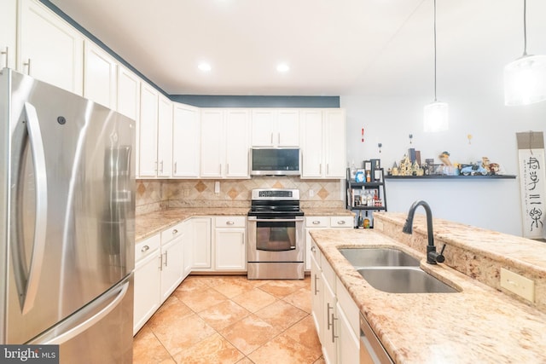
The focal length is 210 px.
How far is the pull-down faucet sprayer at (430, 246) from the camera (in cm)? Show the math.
Opposite edges: (411, 204), (436, 264)
True span ≈ 35.6 cm
Apparent span = sqrt((436 - 411)^2 + (264 - 204)^2) = 65 px
Depth = focal length * true span / apparent span = 210 * 35.6 / 65 = 115.0 cm
